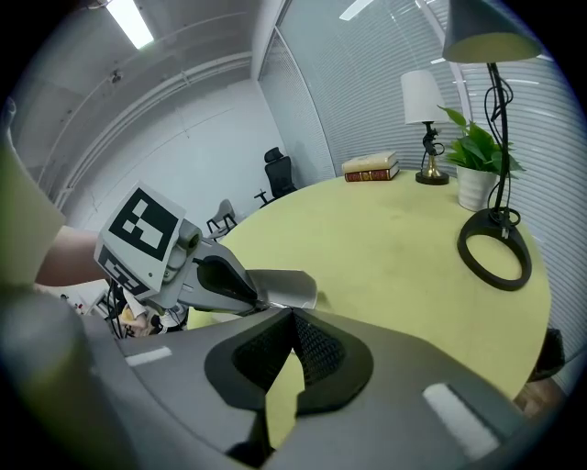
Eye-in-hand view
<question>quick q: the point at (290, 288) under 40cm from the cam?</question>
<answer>yes</answer>
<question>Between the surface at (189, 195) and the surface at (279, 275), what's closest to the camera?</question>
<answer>the surface at (279, 275)</answer>
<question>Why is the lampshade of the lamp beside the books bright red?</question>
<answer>The lampshade of the lamp beside the books is not red; it is white.</answer>
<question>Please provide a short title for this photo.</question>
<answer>Robotic Gripper at a Yellow Table</answer>
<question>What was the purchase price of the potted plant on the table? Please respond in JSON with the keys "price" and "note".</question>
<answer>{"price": null, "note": "The purchase price cannot be determined from the photo."}</answer>
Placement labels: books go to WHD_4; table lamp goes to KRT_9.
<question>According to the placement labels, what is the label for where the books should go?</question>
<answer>The label for where the books should go is WHD_4.</answer>
